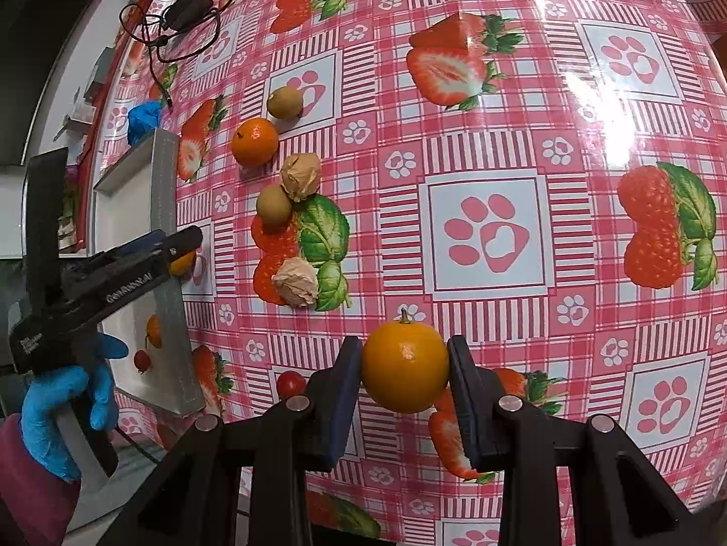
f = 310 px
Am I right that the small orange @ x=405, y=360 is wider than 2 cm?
Yes
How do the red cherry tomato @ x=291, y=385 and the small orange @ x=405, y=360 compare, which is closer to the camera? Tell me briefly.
The closer one is the small orange.
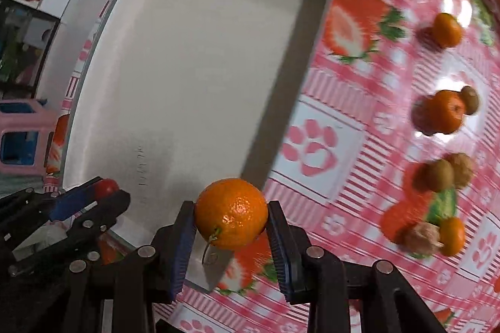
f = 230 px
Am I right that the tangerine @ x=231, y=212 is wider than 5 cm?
No
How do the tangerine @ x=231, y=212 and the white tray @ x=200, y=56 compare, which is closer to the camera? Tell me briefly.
The closer one is the tangerine.
